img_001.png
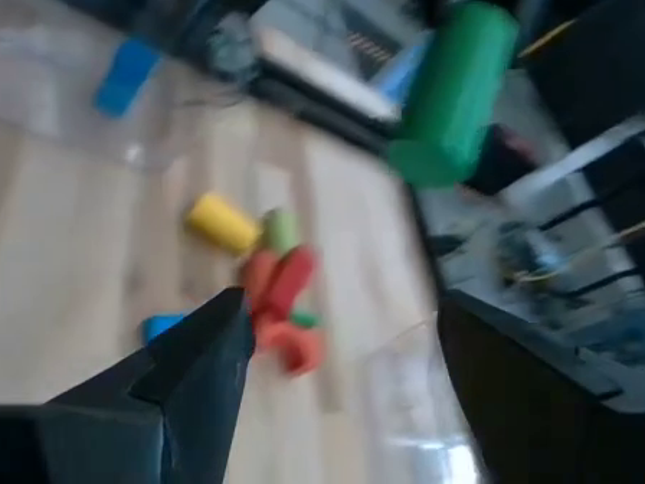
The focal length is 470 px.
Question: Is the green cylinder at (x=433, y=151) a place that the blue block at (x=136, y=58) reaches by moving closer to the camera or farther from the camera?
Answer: Closer

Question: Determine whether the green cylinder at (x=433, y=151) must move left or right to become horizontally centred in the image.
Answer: Left

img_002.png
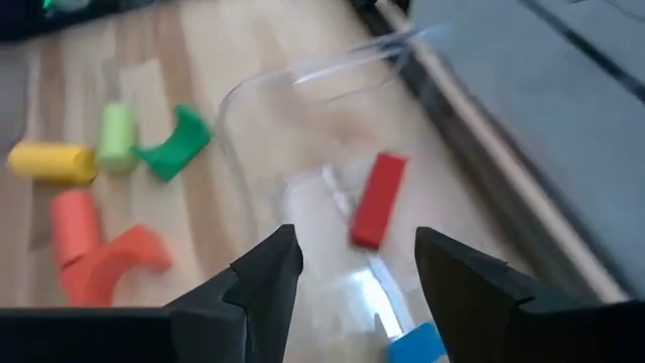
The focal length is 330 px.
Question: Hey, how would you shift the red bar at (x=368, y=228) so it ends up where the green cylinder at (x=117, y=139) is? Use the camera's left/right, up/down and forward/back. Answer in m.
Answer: 0.210 m to the left, 0.070 m up and 0.040 m forward

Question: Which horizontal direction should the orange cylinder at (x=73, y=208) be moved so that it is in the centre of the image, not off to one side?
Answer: Right

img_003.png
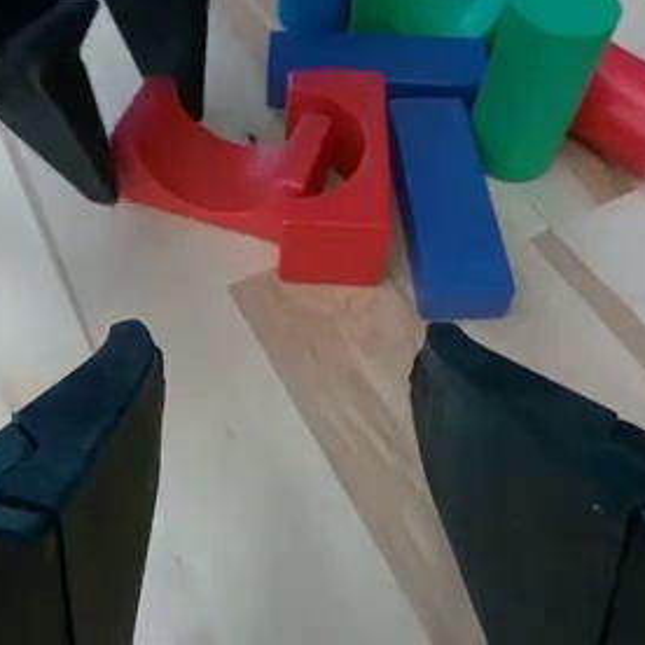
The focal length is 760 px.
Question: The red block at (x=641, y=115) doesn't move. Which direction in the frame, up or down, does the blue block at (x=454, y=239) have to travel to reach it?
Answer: Up

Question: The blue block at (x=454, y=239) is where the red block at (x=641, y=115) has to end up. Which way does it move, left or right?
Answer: Left

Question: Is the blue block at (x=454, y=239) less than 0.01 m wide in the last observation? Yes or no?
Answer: No

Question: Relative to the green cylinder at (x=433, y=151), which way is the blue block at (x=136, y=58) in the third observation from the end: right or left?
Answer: Left

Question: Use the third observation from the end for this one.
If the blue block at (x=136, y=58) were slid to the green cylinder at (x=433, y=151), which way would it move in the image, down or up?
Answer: Down

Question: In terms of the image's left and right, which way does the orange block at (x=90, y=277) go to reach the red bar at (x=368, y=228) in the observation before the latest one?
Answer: Right

